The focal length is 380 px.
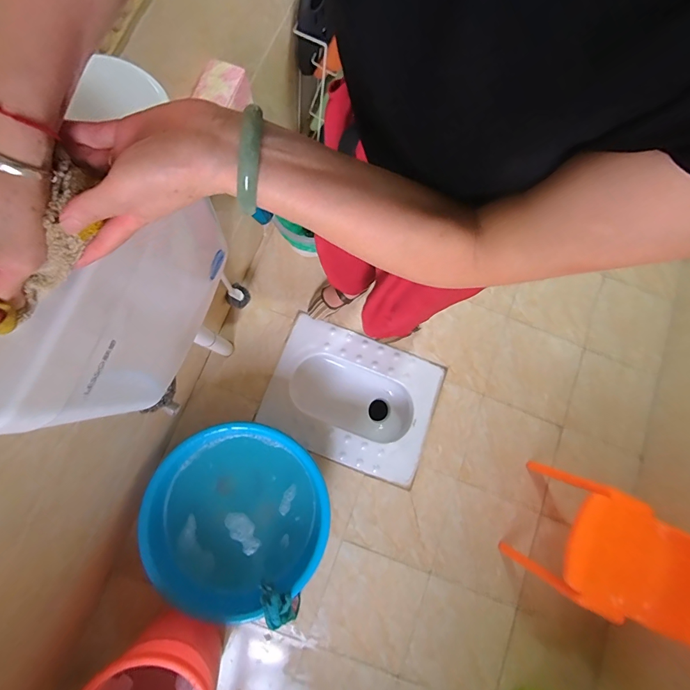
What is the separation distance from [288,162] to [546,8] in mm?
355

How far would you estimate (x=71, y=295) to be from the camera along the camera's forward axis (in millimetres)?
308

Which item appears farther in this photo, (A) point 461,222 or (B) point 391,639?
(B) point 391,639

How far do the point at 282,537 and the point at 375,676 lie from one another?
52.8 centimetres

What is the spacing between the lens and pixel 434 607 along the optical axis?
1.22 m

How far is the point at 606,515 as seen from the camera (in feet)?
3.48

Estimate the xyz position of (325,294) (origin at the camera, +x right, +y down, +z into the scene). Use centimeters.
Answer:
(-6.9, -17.1, 126.8)

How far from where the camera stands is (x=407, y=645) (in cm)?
121.3

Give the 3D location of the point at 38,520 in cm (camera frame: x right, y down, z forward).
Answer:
(-52.4, 29.7, 64.3)

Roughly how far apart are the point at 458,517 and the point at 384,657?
46.1 centimetres

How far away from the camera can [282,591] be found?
996mm

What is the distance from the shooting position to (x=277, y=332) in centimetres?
127.7

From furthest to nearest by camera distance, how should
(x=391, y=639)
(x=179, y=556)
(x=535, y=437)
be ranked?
(x=535, y=437) → (x=391, y=639) → (x=179, y=556)

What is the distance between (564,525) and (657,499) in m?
0.28

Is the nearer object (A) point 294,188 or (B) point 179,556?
(A) point 294,188

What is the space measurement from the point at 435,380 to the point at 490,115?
0.97 metres

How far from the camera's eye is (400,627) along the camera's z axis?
1200mm

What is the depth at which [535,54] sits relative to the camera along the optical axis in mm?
402

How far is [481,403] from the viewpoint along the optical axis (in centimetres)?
133.5

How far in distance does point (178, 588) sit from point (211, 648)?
0.24 meters

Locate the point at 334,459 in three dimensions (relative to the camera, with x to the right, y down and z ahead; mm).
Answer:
(-36, 370, 1250)

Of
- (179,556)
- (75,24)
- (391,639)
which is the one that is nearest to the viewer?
(75,24)

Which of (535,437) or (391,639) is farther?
(535,437)
